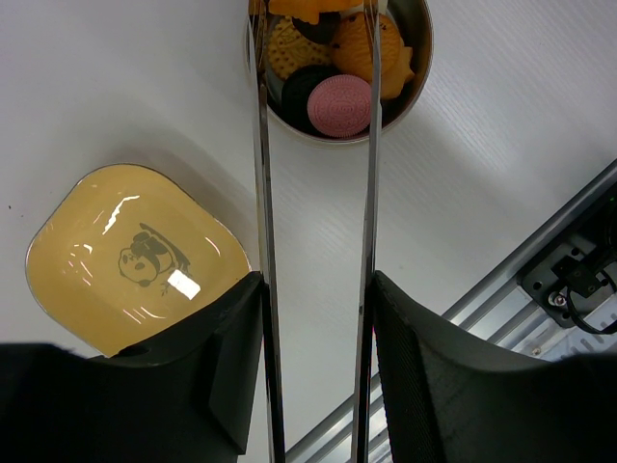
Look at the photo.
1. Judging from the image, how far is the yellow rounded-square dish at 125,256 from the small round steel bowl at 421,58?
Around 25.9 centimeters.
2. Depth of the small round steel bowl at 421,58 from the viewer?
Around 23.3 centimeters.
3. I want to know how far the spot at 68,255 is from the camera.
Around 28.5 centimeters.
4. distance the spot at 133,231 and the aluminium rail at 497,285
Around 30.3 centimeters.
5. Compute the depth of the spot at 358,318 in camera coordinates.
Around 32.4 centimeters.
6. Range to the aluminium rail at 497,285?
Around 31.9 centimeters.
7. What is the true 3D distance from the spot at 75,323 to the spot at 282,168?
Around 19.5 centimeters.
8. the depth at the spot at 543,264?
Around 30.4 centimeters.
